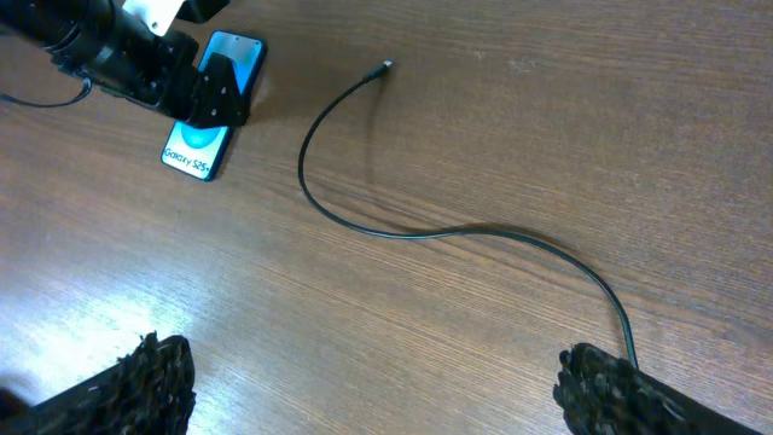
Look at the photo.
If the gripper were to line up with the phone, would it shift left or right? Format: JSON

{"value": "left"}

The phone: still ahead of the fingertips after they advance 700 mm in the direction they face? Format: JSON

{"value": false}

